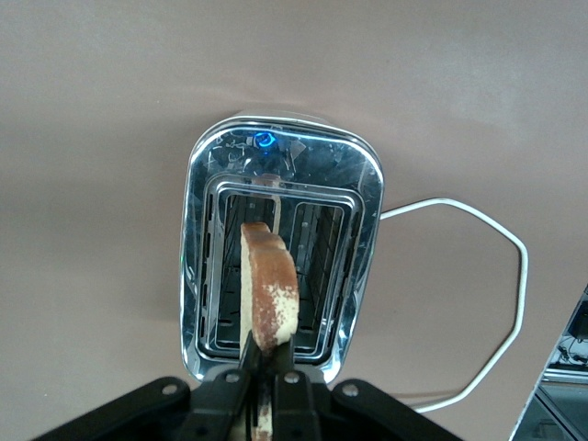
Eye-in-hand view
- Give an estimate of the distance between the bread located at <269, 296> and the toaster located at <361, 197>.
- ~15.3 cm
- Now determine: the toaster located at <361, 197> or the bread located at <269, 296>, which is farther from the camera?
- That's the toaster.
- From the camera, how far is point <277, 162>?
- Roughly 25.8 cm.
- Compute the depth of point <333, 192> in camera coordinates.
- Around 27.0 cm.
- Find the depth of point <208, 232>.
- I'd say 27.4 cm.
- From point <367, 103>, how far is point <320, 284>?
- I'd say 23.3 cm.
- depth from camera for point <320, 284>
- The depth is 31.8 cm.
